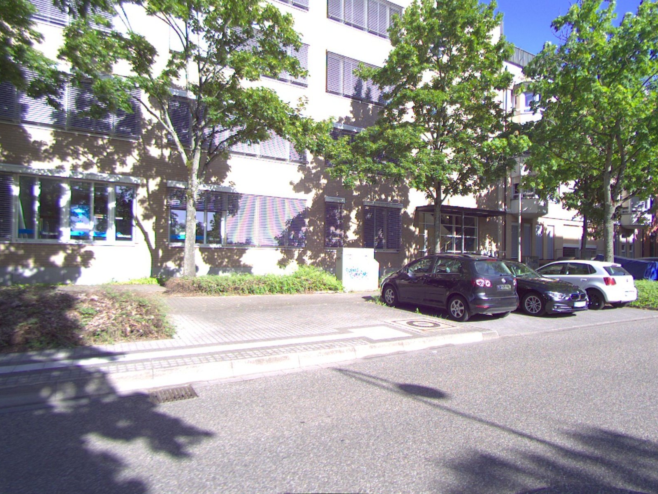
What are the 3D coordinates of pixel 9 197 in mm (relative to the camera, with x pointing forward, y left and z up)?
(14260, 11250, 1675)

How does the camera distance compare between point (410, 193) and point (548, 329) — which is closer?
point (548, 329)

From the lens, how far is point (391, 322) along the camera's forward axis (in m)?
8.32

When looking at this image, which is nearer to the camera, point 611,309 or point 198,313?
point 198,313

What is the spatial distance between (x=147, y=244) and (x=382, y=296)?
10.0 m

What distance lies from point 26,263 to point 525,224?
2890cm

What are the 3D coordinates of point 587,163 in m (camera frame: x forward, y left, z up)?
(15.60, -9.94, 3.09)

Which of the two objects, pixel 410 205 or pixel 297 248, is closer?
pixel 297 248

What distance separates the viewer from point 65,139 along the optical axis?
15012mm

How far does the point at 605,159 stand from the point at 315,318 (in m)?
13.2

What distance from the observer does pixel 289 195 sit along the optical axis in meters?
19.7

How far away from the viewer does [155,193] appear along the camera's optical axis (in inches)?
652

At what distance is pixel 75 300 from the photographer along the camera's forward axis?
6525 millimetres

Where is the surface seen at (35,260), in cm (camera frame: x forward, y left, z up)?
(1454, 1055, -46)

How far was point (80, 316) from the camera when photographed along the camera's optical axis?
6.41 m

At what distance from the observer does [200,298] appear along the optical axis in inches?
421

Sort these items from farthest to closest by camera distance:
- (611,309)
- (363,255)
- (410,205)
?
(410,205), (363,255), (611,309)

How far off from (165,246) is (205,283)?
5239 millimetres

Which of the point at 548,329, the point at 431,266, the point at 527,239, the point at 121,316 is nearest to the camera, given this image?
the point at 121,316

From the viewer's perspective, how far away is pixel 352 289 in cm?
1450

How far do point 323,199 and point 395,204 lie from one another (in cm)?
455

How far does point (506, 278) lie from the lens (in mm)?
9816

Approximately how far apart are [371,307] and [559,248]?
87.2 feet
